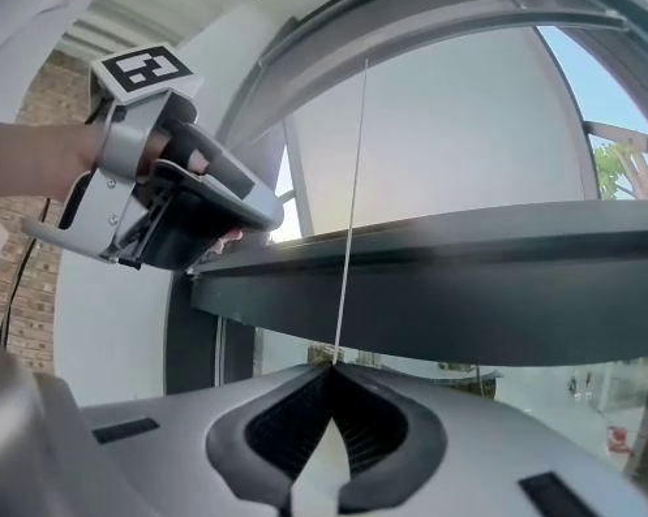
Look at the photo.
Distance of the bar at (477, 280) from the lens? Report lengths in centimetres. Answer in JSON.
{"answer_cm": 10.3}
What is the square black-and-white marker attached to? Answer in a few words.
The top of the hand-held gripper device
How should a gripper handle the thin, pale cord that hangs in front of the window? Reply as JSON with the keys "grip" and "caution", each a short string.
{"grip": "Pinch the cord between the fingertips", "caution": "Pull gently and avoid snagging or jerking it"}
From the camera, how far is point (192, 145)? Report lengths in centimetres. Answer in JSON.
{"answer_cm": 11.3}
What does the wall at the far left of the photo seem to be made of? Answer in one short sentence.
It seems to be made of brown bricks.
